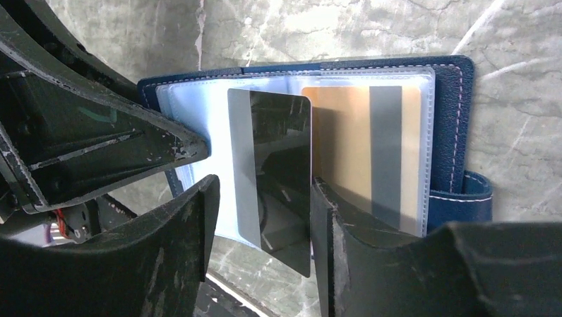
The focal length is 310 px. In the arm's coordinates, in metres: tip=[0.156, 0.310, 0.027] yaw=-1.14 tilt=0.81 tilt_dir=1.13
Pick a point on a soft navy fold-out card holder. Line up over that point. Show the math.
Soft navy fold-out card holder: at (459, 187)
Spot straight below the gripper: (266, 182)
Offset right in the image ≈ 0.080 m
Offset up in the image ≈ 0.012 m
Image right, in the arm's axes = (cos(yaw), sin(yaw)) = (cos(-1.14), sin(-1.14)) = (0.418, -0.909)
Image up, in the arm's axes = (-sin(yaw), cos(yaw)) = (0.909, 0.418)
Move = offset right × image right + offset up × image up = 0.080 × (0.418, -0.909) + 0.012 × (0.909, 0.418) = (0.044, -0.068) m
Goal = tip + move = (0.156, 0.310) + (0.044, -0.068) = (0.200, 0.242) m
Length of the move = √(0.044² + (-0.068)²) = 0.081 m
Lined up to begin with (within 0.02 m)? 0.081 ≥ 0.02, so no
